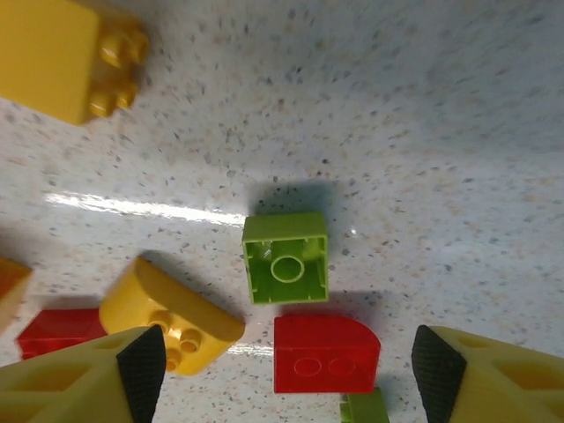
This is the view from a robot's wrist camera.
Depth reading at the red brick at (327, 352) (m)? Use a full sentence.
Answer:
The red brick at (327, 352) sits 0.156 m from the camera.
What distance is there between the spot at pixel (528, 68) and the red brick at (327, 352) (m)? Use a full sentence.
Answer:
A string stretched from the spot at pixel (528, 68) to the red brick at (327, 352) would measure 0.138 m.
Does the camera see the spot at pixel (312, 69) from a shorter distance than the spot at pixel (489, 290)?
Answer:
yes
Distance of the yellow brick at (171, 317) from camera < 0.2 m?
Answer:
yes
camera to the green brick at (285, 257) distance pls
Give it in m. Use a full sentence.
Answer:
In camera coordinates, the green brick at (285, 257) has a depth of 0.133 m.
Give me the depth of the spot at pixel (76, 301). Give it in m. Use a full sentence.
Answer:
From where the picture was taken, the spot at pixel (76, 301) is about 0.167 m away.
What's the camera depth reading for the spot at pixel (536, 284) (m)? Use a full sentence.
Answer:
In camera coordinates, the spot at pixel (536, 284) has a depth of 0.167 m.
